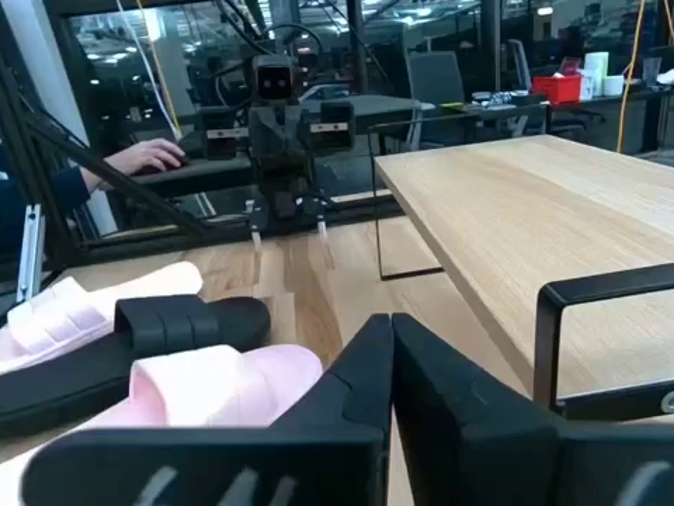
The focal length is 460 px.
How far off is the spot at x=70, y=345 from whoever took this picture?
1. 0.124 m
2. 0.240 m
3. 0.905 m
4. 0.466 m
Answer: 4.
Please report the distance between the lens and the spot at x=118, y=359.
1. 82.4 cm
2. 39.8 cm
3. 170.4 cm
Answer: 2.
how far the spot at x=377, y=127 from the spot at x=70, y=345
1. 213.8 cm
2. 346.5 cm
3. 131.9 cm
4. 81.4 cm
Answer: 4.
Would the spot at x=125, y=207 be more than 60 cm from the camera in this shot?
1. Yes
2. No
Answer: 1.
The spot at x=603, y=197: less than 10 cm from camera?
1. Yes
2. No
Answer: 2.
